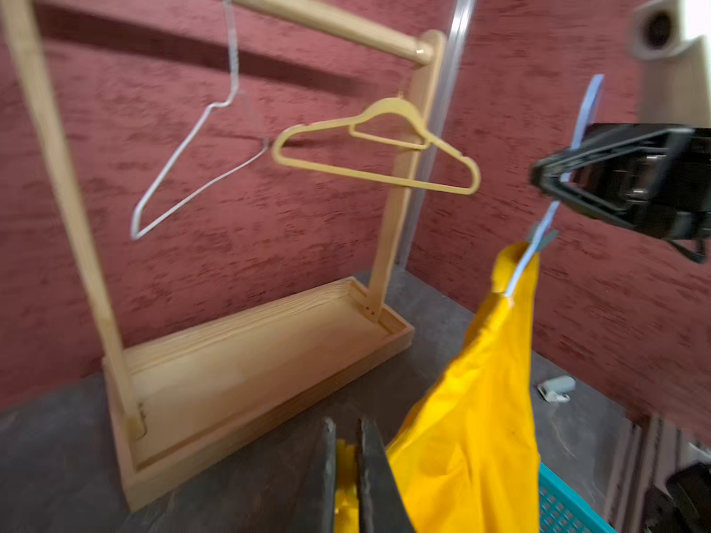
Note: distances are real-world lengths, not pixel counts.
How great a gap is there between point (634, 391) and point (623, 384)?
0.070 feet

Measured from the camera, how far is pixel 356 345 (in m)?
0.69

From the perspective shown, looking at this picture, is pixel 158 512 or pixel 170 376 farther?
pixel 170 376

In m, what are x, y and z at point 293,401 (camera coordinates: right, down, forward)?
(-0.106, 0.215, 0.508)

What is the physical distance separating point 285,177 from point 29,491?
58.5 centimetres

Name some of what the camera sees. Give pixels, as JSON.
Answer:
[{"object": "yellow t-shirt", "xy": [477, 415]}, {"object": "blue hanger", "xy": [587, 106]}]

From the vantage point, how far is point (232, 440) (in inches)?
17.57

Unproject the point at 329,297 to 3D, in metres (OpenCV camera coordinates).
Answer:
(-0.070, 0.078, 0.806)

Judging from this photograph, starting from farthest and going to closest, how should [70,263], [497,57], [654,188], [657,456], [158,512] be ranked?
1. [497,57]
2. [657,456]
3. [70,263]
4. [158,512]
5. [654,188]

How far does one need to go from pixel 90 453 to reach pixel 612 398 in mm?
1053

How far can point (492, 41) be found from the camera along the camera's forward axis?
754 millimetres

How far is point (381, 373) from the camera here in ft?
2.12

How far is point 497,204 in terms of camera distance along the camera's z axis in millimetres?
832

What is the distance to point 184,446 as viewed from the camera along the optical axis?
0.45 m

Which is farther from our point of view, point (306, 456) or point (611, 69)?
point (611, 69)

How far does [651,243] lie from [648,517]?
463 millimetres

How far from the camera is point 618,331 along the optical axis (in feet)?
2.31

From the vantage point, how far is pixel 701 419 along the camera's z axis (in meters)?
0.64
